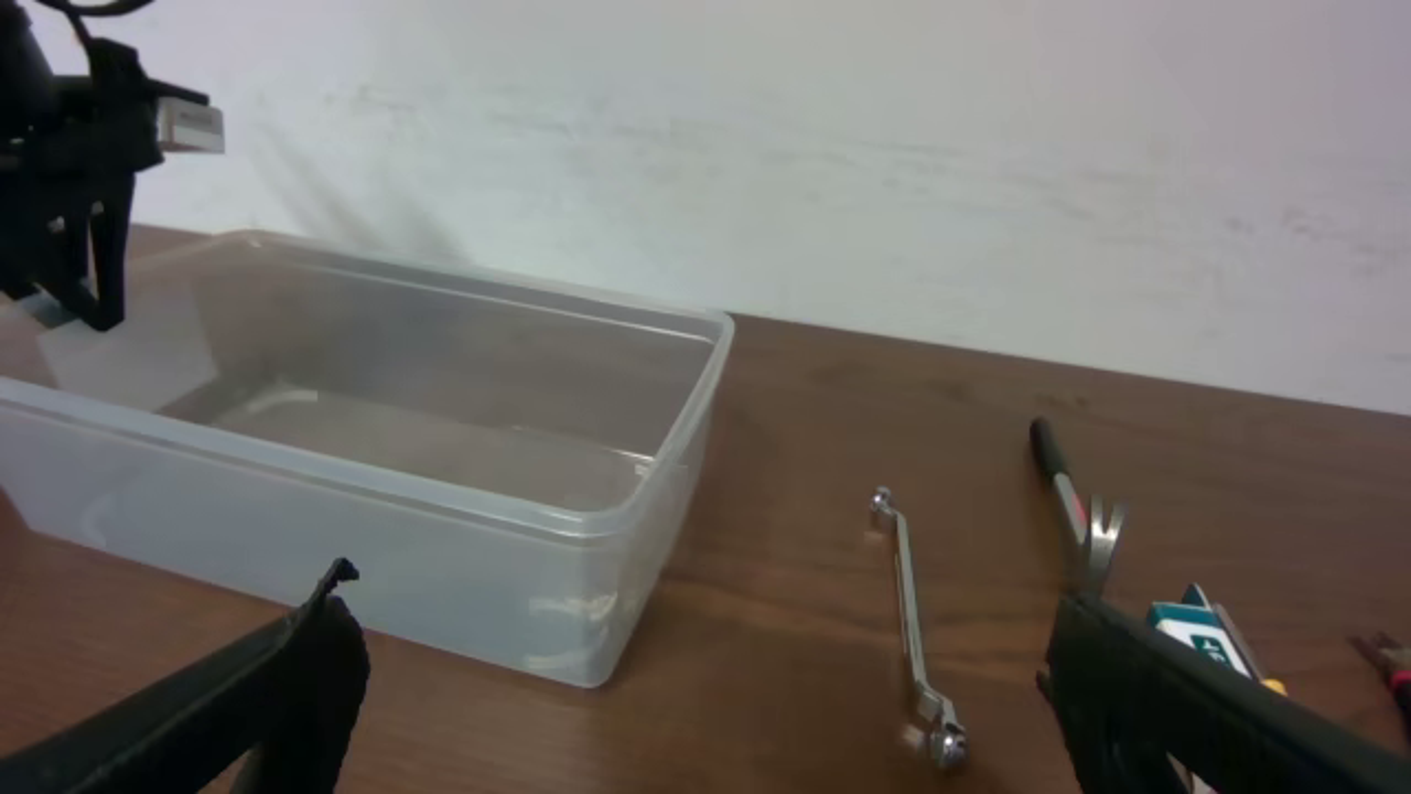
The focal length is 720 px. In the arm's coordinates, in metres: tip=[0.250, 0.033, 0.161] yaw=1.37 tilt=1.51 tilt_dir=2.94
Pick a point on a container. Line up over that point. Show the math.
Container: at (336, 404)
Going straight down, the gripper lands: below the picture
Error right in the picture ~ -0.225 m
Error up in the picture ~ 0.330 m
Picture right, in the arm's axes = (cos(yaw), sin(yaw)) = (cos(1.37), sin(1.37)) = (0.199, 0.980)
Picture up, in the arm's axes = (-sin(yaw), cos(yaw)) = (-0.980, 0.199)
Move = error right * picture right + error up * picture up = -0.225 * (0.199, 0.980) + 0.330 * (-0.980, 0.199) = (-0.368, -0.155) m
Goal = tip + move = (0.250, 0.033) + (-0.368, -0.155) = (-0.118, -0.122) m
Length of the move = sqrt((-0.368)**2 + (-0.155)**2) = 0.399 m
Lined up before the move (within 0.02 m)? 0.399 >= 0.02, so no
